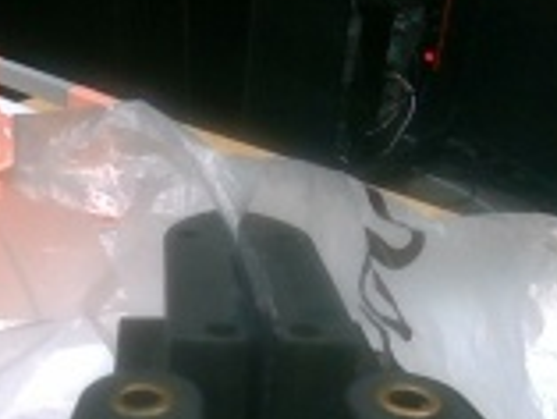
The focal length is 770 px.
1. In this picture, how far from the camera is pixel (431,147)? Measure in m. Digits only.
2.02
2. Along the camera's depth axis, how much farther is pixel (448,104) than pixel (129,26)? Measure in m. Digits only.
0.53
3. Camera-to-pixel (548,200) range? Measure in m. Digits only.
1.80
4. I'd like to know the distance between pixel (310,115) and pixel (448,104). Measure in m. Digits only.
0.46
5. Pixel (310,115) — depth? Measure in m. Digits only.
1.76
